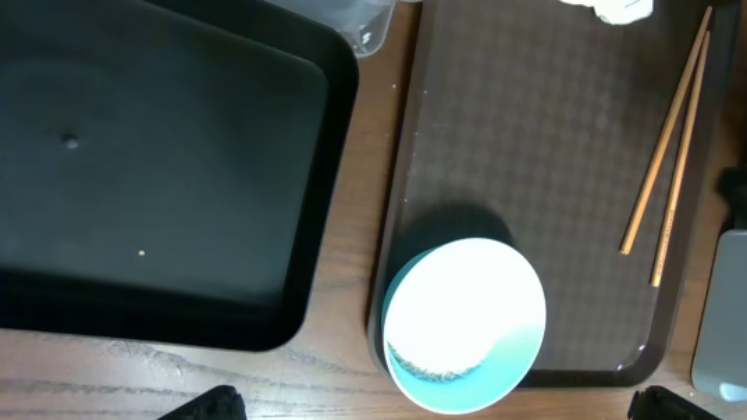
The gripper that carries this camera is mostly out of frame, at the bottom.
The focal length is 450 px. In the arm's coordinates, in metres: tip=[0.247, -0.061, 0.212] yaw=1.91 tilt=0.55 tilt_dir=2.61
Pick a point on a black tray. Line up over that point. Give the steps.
Black tray: at (173, 102)
Where the gripper would land: (294, 267)
Offset right in the image ≈ -0.063 m
Offset up in the image ≈ 0.098 m
Image right, in the arm's axes = (cos(yaw), sin(yaw)) = (cos(1.91), sin(1.91)) = (-0.333, 0.943)
Image up, in the arm's axes = (-sin(yaw), cos(yaw)) = (-0.943, -0.333)
Move = offset right × image right + offset up × image up = -0.063 × (-0.333, 0.943) + 0.098 × (-0.943, -0.333) = (-0.071, -0.092) m
Goal = tip + move = (0.247, -0.061) + (-0.071, -0.092) = (0.176, -0.153) m
Length of the move = √((-0.071)² + (-0.092)²) = 0.116 m
Already lined up (within 0.02 m)? 0.116 ≥ 0.02, so no
